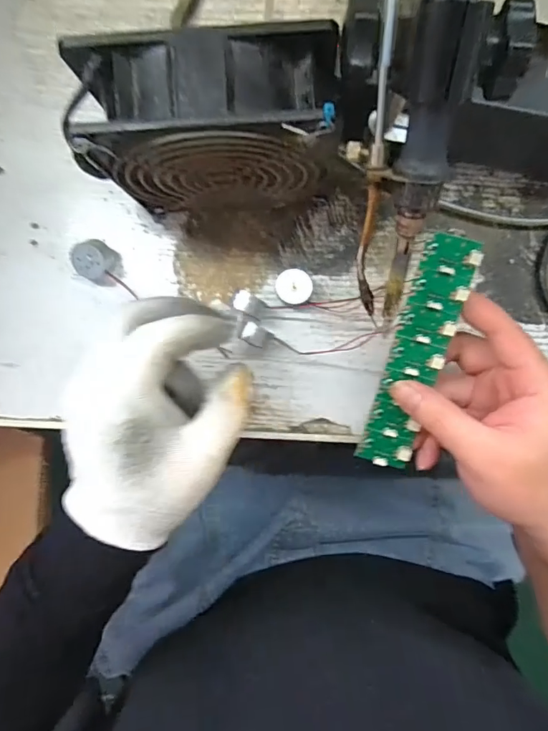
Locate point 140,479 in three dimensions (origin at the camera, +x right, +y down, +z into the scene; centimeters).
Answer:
(-6.4, 5.5, 22.3)

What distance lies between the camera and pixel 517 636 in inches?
16.06

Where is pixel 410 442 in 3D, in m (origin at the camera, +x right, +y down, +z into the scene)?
(0.083, 0.047, 0.277)

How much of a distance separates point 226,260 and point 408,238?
145 millimetres

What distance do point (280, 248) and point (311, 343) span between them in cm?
6.8

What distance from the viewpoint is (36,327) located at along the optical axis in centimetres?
32.6

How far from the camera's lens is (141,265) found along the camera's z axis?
0.324 m

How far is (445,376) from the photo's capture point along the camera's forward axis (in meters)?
0.287

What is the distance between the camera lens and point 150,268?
1.063 feet

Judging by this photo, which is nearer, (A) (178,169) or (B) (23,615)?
(A) (178,169)

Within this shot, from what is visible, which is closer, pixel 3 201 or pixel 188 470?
pixel 188 470

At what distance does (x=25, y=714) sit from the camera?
29.3 cm

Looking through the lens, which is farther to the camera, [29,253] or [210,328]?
[29,253]

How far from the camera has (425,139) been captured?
0.187m

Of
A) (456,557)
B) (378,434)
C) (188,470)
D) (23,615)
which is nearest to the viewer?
(188,470)

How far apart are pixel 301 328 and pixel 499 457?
14.9cm

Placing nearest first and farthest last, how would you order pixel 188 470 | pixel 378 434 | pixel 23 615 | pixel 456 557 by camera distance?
1. pixel 188 470
2. pixel 378 434
3. pixel 23 615
4. pixel 456 557

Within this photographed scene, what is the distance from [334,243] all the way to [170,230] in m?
0.113

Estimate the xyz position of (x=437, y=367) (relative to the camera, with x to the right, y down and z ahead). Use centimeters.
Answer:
(9.4, 0.1, 26.3)

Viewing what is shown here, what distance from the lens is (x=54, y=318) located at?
1.071 ft

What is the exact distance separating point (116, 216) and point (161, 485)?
194mm

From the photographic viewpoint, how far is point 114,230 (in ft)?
1.066

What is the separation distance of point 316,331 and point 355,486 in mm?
185
